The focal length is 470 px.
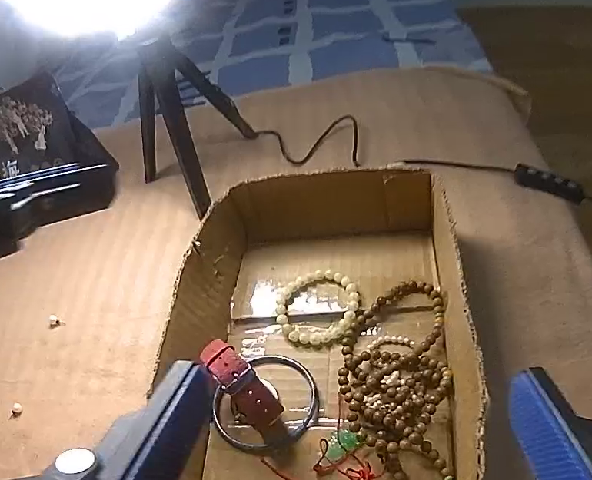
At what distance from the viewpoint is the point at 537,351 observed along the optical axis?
0.278 metres

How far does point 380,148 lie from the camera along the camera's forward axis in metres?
0.458

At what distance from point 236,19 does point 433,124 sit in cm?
59.0

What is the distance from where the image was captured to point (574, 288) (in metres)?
0.305

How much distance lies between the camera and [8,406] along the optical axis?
34.0cm

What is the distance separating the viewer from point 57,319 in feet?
1.311

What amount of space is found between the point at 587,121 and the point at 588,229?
0.367m

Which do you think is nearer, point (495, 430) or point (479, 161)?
point (495, 430)

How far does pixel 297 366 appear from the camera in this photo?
0.307 metres

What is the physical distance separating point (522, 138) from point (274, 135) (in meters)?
0.266

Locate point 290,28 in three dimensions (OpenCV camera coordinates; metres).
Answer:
(-0.018, -0.376, 0.781)

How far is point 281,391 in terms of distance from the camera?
299 millimetres

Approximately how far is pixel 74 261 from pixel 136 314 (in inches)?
4.81

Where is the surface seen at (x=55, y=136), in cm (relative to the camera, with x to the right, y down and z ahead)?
(-26.9, -11.2, 46.7)

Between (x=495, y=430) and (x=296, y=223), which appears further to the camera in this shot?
(x=296, y=223)

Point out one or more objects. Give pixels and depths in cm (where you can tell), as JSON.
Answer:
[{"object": "cream bead bracelet", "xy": [318, 309]}, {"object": "dark bangle", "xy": [314, 404]}, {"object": "open cardboard box", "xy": [460, 313], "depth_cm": 25.3}, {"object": "red-strapped watch", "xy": [244, 386], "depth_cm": 25.1}]

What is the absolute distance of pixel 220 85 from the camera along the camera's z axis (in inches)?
25.99
